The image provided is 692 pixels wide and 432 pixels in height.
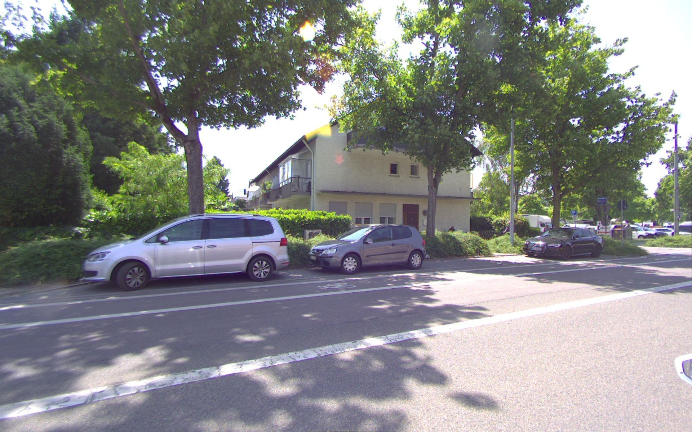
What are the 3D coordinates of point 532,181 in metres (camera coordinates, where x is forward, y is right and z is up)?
(27.78, 14.40, 2.76)

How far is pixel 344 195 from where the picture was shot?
23.0 meters

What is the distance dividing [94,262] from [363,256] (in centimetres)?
680

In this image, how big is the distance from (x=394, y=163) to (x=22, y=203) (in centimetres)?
1961

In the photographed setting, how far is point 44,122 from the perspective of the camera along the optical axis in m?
11.9

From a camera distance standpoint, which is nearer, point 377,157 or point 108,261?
point 108,261

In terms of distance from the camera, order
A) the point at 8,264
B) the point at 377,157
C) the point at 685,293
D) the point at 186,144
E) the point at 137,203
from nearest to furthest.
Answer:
the point at 685,293 < the point at 8,264 < the point at 186,144 < the point at 137,203 < the point at 377,157

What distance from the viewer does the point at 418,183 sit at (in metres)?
25.1

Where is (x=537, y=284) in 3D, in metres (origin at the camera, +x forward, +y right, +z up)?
(8.41, 4.47, -1.50)

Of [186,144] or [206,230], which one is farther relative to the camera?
[186,144]

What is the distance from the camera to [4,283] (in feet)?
26.6

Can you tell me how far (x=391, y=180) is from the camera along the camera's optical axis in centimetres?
2428

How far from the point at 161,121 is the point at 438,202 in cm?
1913

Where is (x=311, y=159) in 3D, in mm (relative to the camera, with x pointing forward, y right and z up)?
(22568, -2328, 3637)

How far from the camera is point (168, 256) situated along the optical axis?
27.0 feet

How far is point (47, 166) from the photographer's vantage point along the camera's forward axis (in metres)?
12.1

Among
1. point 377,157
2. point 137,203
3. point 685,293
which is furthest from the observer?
point 377,157

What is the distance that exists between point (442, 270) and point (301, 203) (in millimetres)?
15269

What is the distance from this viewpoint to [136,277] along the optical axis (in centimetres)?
800

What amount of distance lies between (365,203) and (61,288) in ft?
57.9

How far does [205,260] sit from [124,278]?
1.70 m

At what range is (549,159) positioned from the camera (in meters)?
21.0

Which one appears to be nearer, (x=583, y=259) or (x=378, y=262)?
(x=378, y=262)
